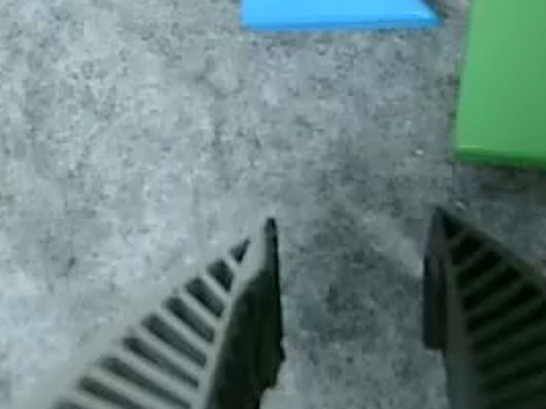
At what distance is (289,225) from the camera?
0.460 ft

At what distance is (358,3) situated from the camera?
0.454ft

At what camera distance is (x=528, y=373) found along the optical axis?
94 mm

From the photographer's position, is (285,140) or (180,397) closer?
(180,397)

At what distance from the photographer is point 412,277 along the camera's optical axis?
0.14m

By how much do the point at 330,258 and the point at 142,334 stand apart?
42 mm

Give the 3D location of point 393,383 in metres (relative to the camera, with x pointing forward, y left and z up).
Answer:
(0.134, -0.017, -0.025)

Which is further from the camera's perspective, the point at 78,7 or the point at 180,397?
the point at 78,7

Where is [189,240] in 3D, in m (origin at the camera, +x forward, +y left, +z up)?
(0.143, 0.013, -0.005)

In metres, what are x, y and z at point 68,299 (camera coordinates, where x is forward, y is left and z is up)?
(0.146, 0.030, -0.014)

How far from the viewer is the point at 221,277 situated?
116mm

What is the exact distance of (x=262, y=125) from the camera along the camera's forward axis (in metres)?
0.14

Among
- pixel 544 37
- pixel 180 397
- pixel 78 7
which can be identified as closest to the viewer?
pixel 180 397

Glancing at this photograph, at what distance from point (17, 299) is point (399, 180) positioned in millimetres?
61

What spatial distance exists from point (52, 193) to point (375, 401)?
0.193 ft

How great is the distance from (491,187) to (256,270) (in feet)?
0.14

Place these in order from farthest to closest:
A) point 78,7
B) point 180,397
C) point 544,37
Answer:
point 78,7 → point 544,37 → point 180,397

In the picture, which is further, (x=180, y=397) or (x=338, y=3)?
(x=338, y=3)

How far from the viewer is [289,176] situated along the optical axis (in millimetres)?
141

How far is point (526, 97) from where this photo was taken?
12.8cm

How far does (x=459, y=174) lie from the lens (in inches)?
5.33

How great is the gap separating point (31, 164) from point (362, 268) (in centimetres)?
5.5
